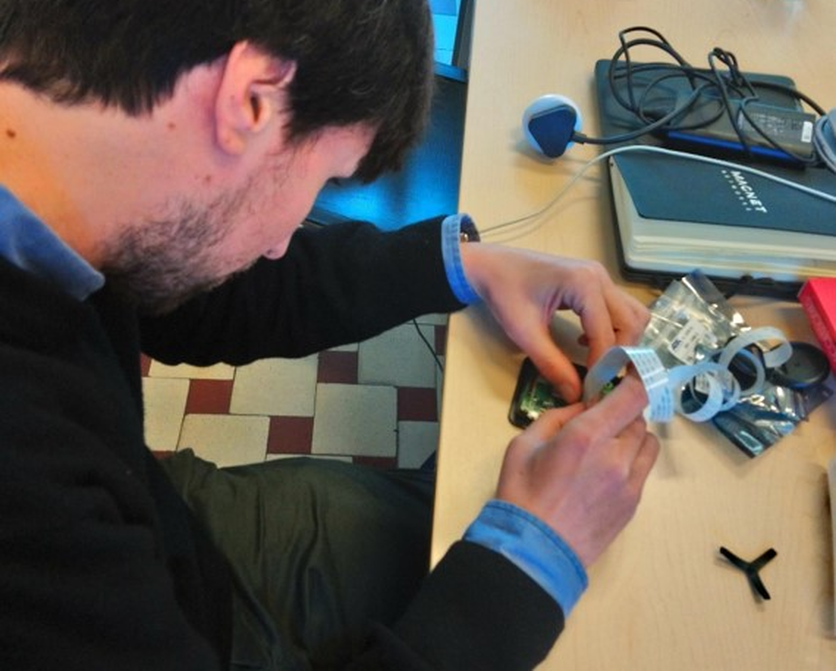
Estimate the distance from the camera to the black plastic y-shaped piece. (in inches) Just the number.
30.1
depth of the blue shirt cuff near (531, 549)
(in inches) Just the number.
29.4
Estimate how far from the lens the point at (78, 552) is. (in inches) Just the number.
25.7
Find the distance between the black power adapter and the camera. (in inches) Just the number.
38.5
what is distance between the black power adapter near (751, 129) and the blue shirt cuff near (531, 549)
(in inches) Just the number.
17.6
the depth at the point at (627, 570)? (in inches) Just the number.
30.1
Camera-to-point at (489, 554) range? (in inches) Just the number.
28.9
